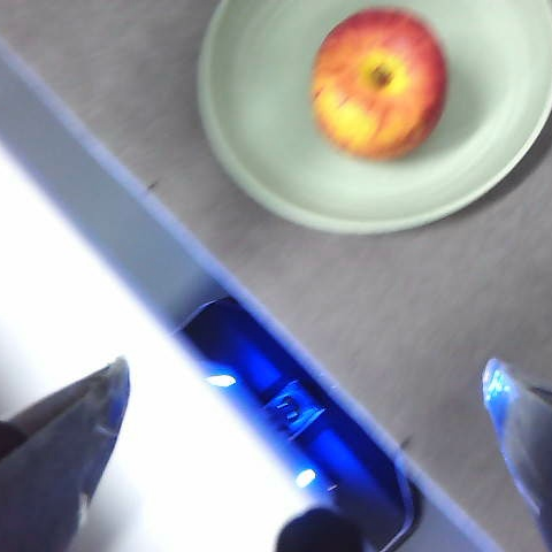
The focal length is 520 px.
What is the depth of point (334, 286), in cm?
29.9
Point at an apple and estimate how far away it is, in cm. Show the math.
Position in the image: (380, 77)
Opposite edges: (312, 83), (446, 83)
Apparent span = 446 - 312 = 134 px
True span ≈ 6.5 cm
Distance from the camera = focal length × true span / apparent span = 520 × 6.5 / 134 = 25.2 cm
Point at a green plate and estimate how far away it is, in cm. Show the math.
Position in the image: (503, 45)
Opposite edges: (201, 116), (546, 116)
Apparent span = 546 - 201 = 345 px
True span ≈ 19.8 cm
Distance from the camera = focal length × true span / apparent span = 520 × 19.8 / 345 = 29.8 cm
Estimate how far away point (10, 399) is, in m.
0.322
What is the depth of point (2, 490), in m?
0.083
